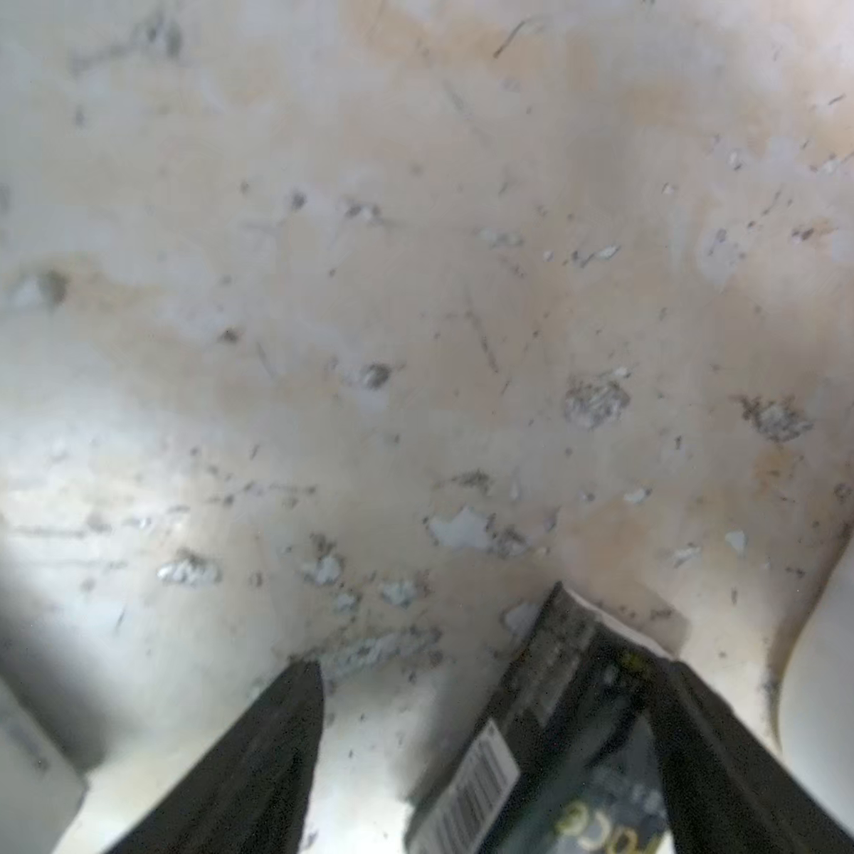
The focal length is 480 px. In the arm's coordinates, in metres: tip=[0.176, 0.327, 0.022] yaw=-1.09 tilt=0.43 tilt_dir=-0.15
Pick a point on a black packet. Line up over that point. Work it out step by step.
Black packet: pixel (566, 740)
Where the gripper would land: (454, 650)
Offset right in the picture ≈ 0.016 m
Offset up in the picture ≈ -0.005 m
Picture right, in the arm's axes = (cos(yaw), sin(yaw)) = (cos(-1.09), sin(-1.09)) = (0.462, -0.887)
Picture up, in the arm's axes = (-sin(yaw), cos(yaw)) = (0.887, 0.462)
Move = offset right × picture right + offset up × picture up = 0.016 × (0.462, -0.887) + (-0.005) × (0.887, 0.462) = (0.003, -0.017) m
New position = tip + move = (0.176, 0.327) + (0.003, -0.017) = (0.179, 0.310) m
Distance to move = √(0.003² + (-0.017)²) = 0.017 m
Lined up already (within 0.02 m)? 0.017 < 0.02, so yes
